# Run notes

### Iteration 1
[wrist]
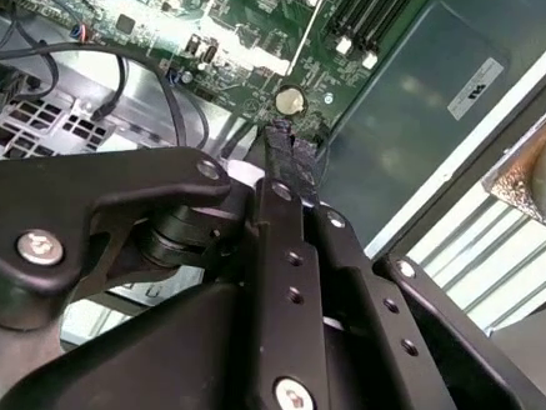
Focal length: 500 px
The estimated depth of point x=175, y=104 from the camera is 308 mm.
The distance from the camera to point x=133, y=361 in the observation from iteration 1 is 64 mm.

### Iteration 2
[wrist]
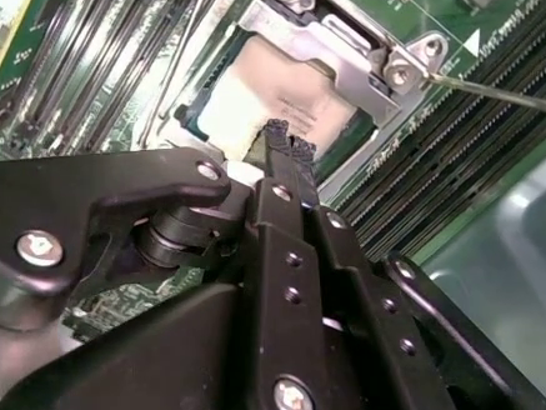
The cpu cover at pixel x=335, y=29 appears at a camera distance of 148 mm.
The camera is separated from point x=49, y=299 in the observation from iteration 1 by 66 mm.
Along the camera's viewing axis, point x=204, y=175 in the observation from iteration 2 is 111 mm out.
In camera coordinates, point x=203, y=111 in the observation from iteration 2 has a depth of 165 mm.
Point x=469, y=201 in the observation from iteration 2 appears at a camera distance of 194 mm.
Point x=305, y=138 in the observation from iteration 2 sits 171 mm from the camera.
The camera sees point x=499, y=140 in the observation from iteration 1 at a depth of 208 mm.
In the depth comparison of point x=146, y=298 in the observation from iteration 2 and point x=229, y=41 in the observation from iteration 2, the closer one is point x=229, y=41 in the observation from iteration 2.
